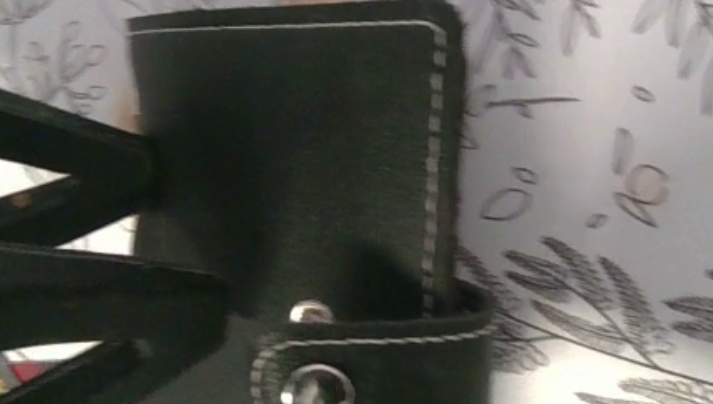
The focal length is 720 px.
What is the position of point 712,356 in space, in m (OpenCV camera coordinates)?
(0.055, 0.024, 0.107)

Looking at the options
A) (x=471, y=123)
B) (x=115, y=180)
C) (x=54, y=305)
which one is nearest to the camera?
(x=54, y=305)

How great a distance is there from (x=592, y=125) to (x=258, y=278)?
63 mm

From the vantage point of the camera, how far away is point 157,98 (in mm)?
143

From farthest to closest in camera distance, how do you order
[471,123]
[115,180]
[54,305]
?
[115,180], [471,123], [54,305]

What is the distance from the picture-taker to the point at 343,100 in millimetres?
113

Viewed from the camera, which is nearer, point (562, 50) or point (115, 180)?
point (562, 50)

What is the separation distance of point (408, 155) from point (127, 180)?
0.216ft

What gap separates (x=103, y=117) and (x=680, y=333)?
0.427 ft

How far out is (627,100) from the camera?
109 millimetres

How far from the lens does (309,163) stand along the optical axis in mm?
118

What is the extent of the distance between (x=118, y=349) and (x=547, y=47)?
0.08m

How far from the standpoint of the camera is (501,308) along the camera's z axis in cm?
12.4

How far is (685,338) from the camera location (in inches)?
4.28

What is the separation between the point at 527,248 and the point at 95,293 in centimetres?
6.8

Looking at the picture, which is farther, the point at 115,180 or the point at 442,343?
the point at 115,180

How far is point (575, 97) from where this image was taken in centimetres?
11.3

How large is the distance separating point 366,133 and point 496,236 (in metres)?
0.03

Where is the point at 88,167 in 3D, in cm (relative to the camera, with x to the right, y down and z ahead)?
(-5.1, -0.7, 14.0)

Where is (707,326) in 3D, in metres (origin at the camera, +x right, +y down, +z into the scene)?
(0.054, 0.019, 0.107)

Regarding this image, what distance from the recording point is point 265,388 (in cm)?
10.4

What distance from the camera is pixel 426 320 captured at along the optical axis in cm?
10.5

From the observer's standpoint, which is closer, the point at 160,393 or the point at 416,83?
the point at 416,83
